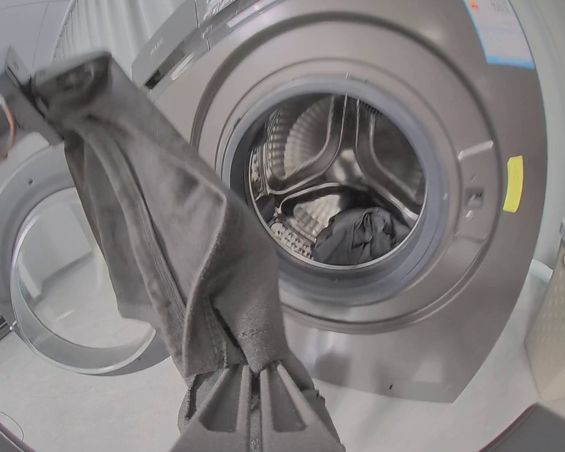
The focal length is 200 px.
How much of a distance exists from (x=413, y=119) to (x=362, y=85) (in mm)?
62

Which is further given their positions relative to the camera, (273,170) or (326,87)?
(273,170)

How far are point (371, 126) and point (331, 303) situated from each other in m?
0.394

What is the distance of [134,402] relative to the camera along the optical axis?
0.403 m

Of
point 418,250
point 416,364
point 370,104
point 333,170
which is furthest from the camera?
point 333,170

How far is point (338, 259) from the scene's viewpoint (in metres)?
0.394

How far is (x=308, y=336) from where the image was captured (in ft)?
1.286

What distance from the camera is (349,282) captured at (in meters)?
0.337

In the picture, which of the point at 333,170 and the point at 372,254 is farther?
the point at 333,170

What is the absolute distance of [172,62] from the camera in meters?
0.255

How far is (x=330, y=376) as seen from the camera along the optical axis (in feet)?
1.390

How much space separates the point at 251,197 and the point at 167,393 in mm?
650

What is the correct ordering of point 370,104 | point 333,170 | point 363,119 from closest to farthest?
point 370,104 → point 363,119 → point 333,170

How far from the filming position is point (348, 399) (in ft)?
1.276

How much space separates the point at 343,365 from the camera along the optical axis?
0.383 m

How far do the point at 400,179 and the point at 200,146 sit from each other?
17.48 inches

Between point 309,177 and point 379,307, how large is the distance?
38.3 cm

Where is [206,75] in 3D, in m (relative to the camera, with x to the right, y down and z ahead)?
(-0.103, -0.225, 0.249)

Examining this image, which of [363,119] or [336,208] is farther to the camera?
[336,208]

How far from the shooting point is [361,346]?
0.336 m

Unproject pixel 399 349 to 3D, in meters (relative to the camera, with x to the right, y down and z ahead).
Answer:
(0.212, 0.207, 0.299)

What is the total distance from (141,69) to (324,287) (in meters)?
0.534

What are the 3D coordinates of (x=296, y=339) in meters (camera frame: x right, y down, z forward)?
(0.037, 0.248, 0.413)
